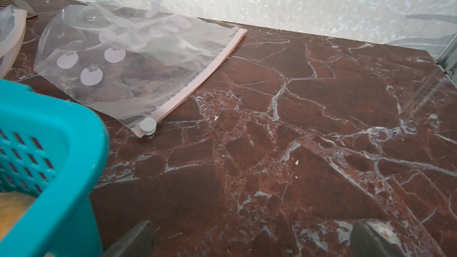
1. How far should I advance the hand so its fingertips are level with the teal basket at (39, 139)? (in meters)
0.023 metres
2. Give me the in-plane correction for aiming the gripper at the teal basket. (in meters)
Left: 0.108 metres, up: 0.032 metres
